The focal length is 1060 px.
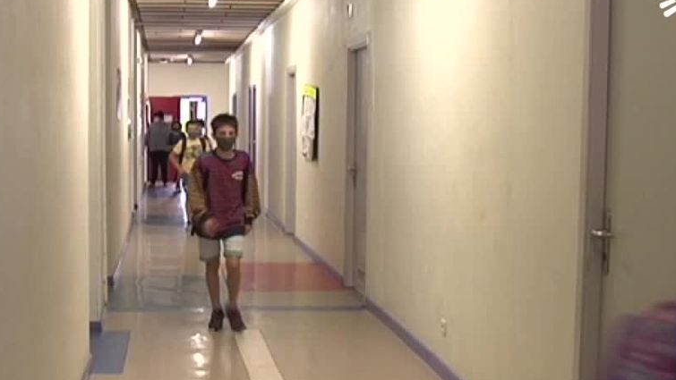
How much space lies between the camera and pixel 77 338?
4825 millimetres

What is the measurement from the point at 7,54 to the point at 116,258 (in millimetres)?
6750

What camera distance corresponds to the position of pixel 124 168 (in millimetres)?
10811

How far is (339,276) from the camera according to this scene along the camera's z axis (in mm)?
9037

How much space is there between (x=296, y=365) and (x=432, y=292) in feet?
2.82

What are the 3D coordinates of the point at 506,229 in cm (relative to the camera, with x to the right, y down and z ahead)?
(74, 17, 470)

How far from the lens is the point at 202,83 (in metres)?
25.0

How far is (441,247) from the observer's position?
228 inches

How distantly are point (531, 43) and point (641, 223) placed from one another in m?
1.15

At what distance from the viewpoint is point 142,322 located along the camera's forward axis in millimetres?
7073

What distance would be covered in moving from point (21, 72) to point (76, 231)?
1.88 m

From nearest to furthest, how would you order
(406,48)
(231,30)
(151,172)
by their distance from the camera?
(406,48), (231,30), (151,172)

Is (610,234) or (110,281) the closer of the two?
(610,234)

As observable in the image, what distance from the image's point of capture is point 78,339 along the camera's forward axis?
488 cm

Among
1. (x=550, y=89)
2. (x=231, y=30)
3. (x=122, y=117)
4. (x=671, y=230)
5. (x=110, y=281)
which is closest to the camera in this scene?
(x=671, y=230)

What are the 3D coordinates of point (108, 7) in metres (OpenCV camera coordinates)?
(-1.72, -1.37, 7.94)

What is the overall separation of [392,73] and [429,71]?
3.29ft

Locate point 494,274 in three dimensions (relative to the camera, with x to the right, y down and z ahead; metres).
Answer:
(0.71, 0.39, 4.86)

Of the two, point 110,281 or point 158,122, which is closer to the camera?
point 110,281

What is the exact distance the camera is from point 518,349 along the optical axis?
4501 mm

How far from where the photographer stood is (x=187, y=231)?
41.5 ft

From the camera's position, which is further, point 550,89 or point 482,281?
point 482,281

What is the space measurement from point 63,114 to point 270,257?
22.5 ft
